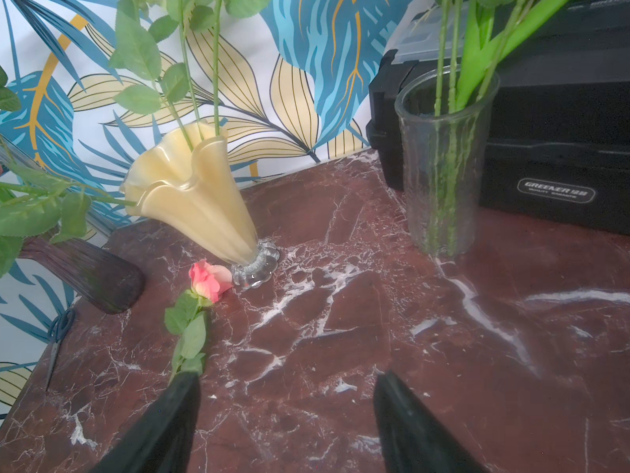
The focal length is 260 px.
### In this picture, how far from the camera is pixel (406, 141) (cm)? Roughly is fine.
27 cm

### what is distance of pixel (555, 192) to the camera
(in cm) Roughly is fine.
32 cm

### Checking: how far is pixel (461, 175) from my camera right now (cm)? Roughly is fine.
28 cm

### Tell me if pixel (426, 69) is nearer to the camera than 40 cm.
yes

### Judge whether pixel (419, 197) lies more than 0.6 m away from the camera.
no

